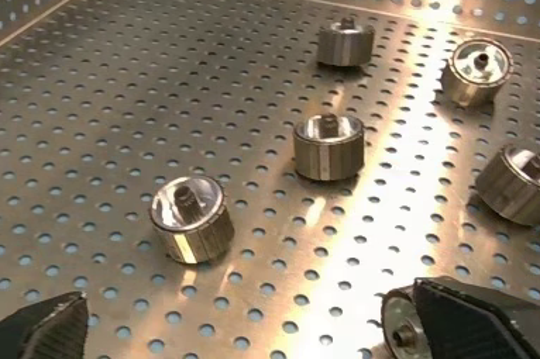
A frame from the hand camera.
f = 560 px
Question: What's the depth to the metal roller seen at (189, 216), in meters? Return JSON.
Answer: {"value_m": 0.24}

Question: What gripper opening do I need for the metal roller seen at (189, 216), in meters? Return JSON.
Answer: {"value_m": 0.03}

